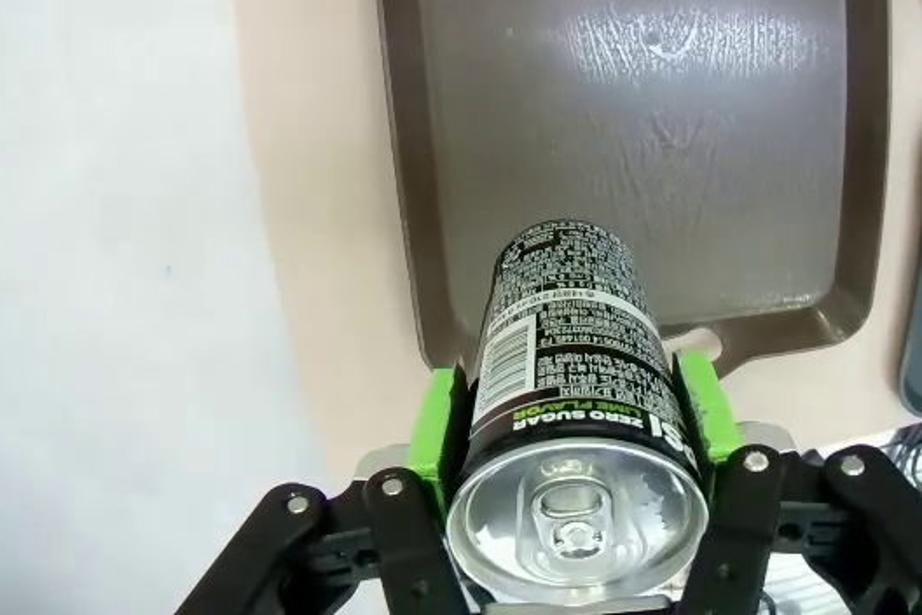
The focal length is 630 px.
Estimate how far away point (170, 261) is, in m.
0.369
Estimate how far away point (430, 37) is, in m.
0.330
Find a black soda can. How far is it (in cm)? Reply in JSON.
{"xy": [573, 380], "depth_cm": 11.4}
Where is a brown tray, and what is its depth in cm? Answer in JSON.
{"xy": [662, 91], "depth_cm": 34.5}
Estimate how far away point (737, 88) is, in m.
0.346
